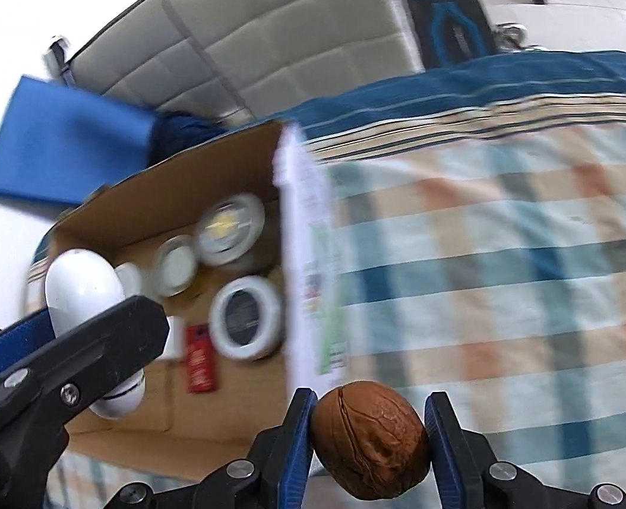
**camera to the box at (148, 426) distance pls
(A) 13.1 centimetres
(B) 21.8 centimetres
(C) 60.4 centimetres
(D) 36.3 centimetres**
D

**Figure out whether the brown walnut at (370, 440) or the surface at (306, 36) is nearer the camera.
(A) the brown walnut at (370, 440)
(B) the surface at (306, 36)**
A

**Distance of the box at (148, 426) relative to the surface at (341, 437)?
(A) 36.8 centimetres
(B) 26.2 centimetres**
A

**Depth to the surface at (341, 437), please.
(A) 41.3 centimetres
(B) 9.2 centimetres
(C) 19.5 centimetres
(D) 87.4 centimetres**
B

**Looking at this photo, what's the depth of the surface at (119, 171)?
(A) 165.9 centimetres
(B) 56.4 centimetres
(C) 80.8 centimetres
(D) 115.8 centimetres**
C

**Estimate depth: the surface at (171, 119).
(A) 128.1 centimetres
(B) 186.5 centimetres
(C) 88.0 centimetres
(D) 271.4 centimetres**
C

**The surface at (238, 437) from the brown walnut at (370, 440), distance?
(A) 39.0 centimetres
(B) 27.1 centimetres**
B

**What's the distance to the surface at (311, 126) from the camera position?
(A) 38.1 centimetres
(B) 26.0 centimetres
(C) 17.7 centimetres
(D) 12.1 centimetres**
A

